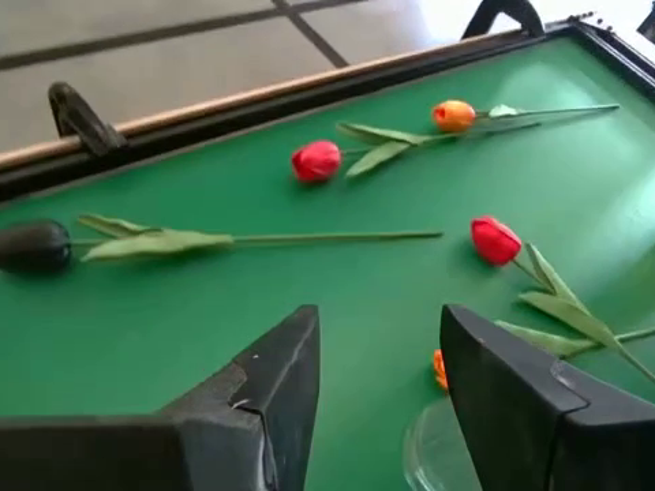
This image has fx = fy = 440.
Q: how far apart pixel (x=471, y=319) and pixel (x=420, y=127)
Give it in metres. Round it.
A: 0.41
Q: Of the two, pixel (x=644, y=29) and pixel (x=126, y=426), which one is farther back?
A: pixel (x=644, y=29)
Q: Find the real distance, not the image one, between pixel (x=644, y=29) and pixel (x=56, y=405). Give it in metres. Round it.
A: 2.84
